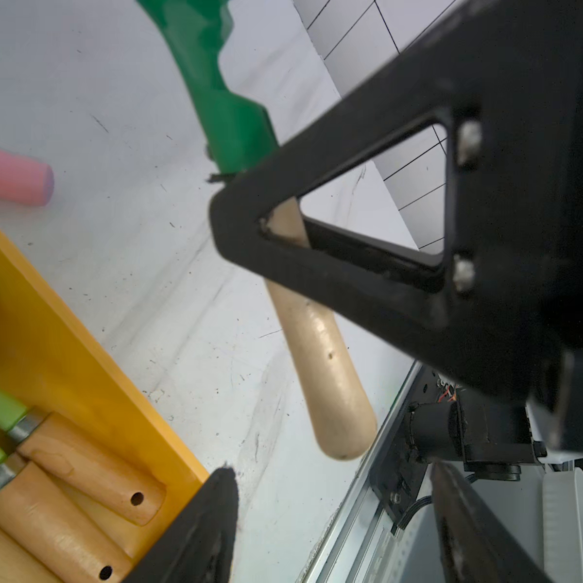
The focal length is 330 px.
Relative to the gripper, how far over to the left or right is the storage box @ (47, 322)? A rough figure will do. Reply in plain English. The left/right gap between the gripper fingers and the storage box @ (47, 322) measures 0.13 m left.
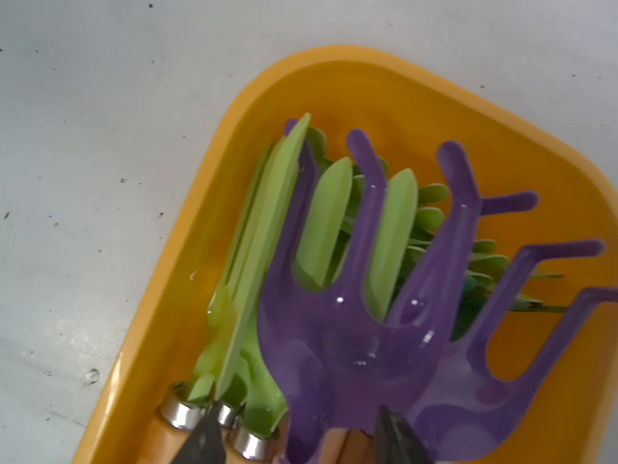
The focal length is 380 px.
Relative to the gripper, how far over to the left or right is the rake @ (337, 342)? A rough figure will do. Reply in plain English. The left/right gap between the gripper fingers and the rake @ (337, 342) measures 0.01 m right.
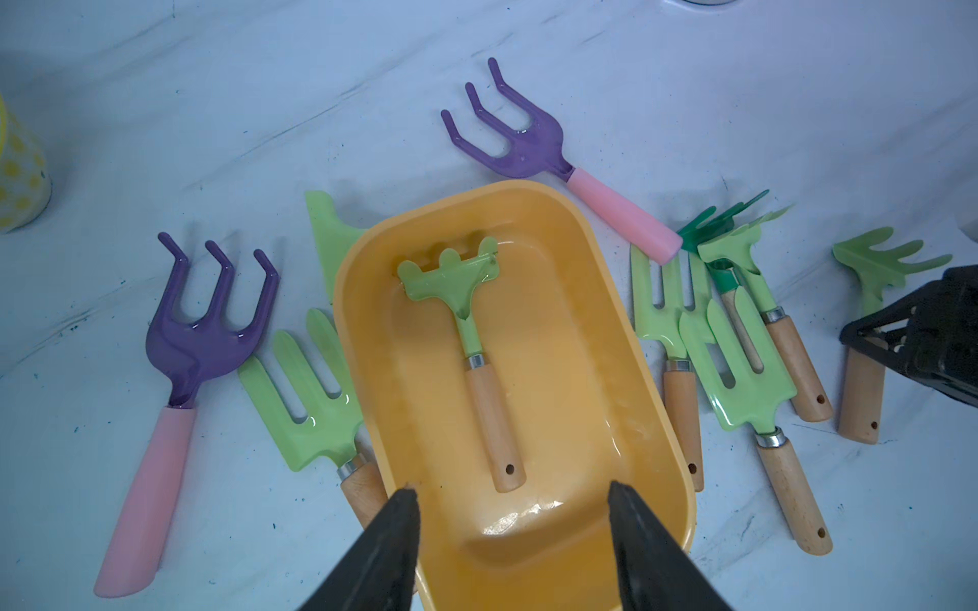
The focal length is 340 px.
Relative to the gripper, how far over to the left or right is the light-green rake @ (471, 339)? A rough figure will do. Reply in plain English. The left/right gap between the gripper fingers and the light-green rake @ (471, 339) measures 0.02 m left.
